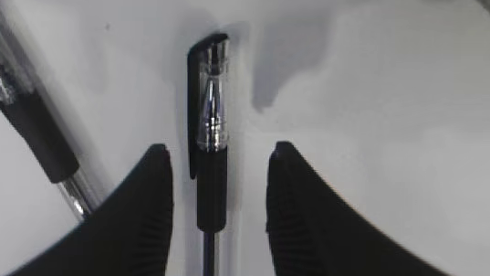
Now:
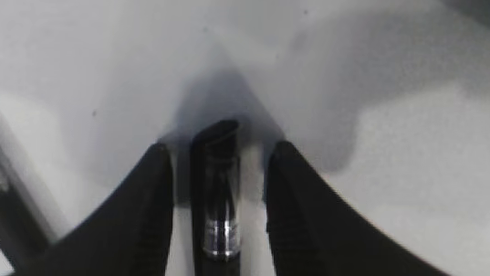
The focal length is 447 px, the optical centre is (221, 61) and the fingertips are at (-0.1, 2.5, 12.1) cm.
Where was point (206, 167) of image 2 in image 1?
[200, 71]
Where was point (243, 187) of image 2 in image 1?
[231, 84]
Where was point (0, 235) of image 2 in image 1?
[24, 129]
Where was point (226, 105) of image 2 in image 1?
[217, 18]
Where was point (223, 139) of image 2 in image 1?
[214, 47]
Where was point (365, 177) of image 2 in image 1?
[333, 76]
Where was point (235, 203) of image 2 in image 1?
[224, 101]
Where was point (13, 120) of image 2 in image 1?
[37, 32]
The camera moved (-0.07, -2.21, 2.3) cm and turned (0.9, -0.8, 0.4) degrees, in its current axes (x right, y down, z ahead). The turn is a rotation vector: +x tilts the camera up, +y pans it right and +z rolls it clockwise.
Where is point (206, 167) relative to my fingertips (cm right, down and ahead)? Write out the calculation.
Same point in image 1: (200, 71)
Lens distortion: small
With the camera's turn undone = (200, 71) rotated by (-0.9, 0.8, -0.4) degrees = (206, 78)
Disparity in y = 78 - 167 = -89 px
Pixels from centre = 78 - 61 = 17 px
Depth = (focal length · move down - pixels from centre · move ahead) / disparity = (447 · (-2.21) - 17 · 2.3) / (-89) = (-987.87 - 39.1) / (-89) = -1026.97 / (-89) = 11.5 cm
Right of the camera = (x - centre x) · depth / focal length = (206 - 221) · 11.5 / 447 = -0.4 cm
Down from the camera = (y - centre y) · depth / focal length = (167 - 61) · 11.5 / 447 = 2.7 cm
Offset = (right, down, depth) - fingertips = (-0.4, 2.7, 11.5) - (-0.1, 2.5, 12.1) = (-0.3, 0.2, -0.6) cm
Between the fingers? yes
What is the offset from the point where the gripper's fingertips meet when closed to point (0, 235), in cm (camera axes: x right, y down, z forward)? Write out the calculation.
Same point in image 1: (24, 129)
Lens distortion: small
With the camera's turn undone = (24, 129) rotated by (-0.9, 0.8, -0.4) degrees = (31, 137)
Disparity in y = 137 - 235 = -98 px
Pixels from centre = 137 - 61 = 76 px
Depth = (focal length · move down - pixels from centre · move ahead) / disparity = (447 · (-2.21) - 76 · 2.3) / (-98) = (-987.87 - 174.8) / (-98) = -1162.67 / (-98) = 11.9 cm
Right of the camera = (x - centre x) · depth / focal length = (0 - 221) · 11.9 / 447 = -5.9 cm
Down from the camera = (y - centre y) · depth / focal length = (235 - 61) · 11.9 / 447 = 4.6 cm
Offset = (right, down, depth) - fingertips = (-5.9, 4.6, 11.9) - (-0.1, 2.5, 12.1) = (-5.8, 2.1, -0.2) cm
Between the fingers? no
